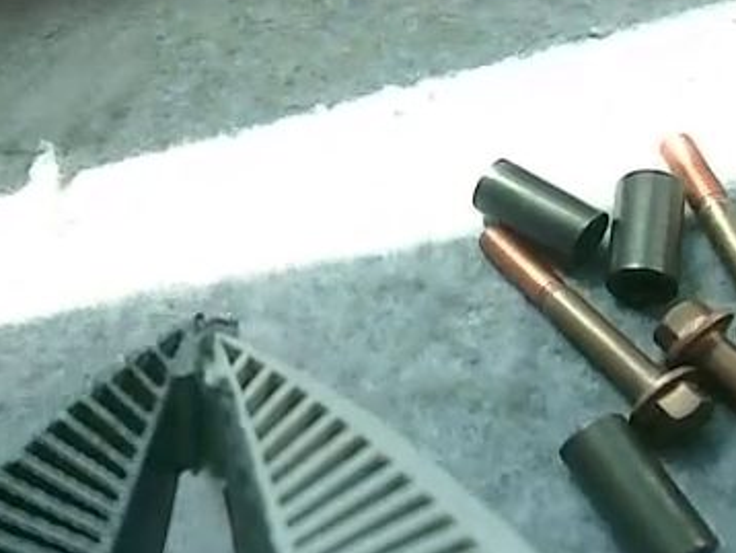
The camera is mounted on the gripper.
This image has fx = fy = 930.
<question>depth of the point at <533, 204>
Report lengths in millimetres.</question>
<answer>Approx. 261 millimetres.</answer>
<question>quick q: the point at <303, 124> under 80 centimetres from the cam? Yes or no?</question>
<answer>Yes.</answer>
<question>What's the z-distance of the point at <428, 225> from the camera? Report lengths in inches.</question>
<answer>Approx. 11.0 inches.</answer>
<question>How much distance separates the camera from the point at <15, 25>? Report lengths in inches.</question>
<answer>Approx. 14.3 inches.</answer>
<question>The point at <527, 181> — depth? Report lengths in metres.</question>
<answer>Approx. 0.265 metres.</answer>
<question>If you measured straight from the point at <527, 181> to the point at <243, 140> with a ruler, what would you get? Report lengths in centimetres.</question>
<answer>Approx. 9.8 centimetres.</answer>
